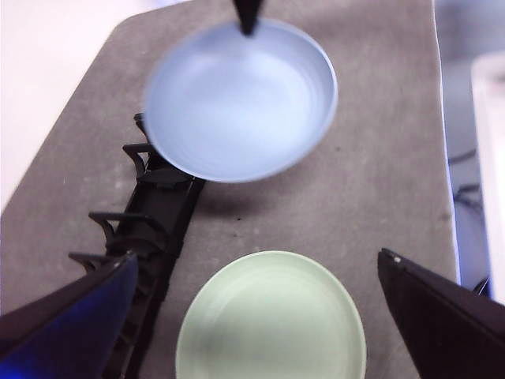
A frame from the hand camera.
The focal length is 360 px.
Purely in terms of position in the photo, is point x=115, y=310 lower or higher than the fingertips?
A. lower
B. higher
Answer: A. lower
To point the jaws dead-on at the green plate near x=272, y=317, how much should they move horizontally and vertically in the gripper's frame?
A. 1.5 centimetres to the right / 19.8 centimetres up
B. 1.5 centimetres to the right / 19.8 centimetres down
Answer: B. 1.5 centimetres to the right / 19.8 centimetres down
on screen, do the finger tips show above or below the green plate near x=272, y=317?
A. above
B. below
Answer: A. above
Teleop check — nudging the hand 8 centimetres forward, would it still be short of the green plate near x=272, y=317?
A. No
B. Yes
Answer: B. Yes
